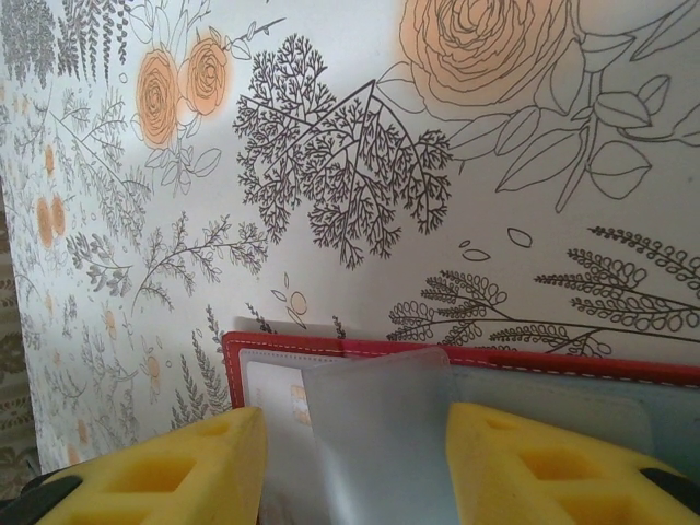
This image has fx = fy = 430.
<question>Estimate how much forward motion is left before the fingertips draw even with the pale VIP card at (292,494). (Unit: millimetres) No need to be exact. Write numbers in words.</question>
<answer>twenty-one millimetres</answer>
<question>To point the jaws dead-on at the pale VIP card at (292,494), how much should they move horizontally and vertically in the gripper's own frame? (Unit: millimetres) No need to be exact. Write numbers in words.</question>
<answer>twenty millimetres to the left, fifty-two millimetres down</answer>
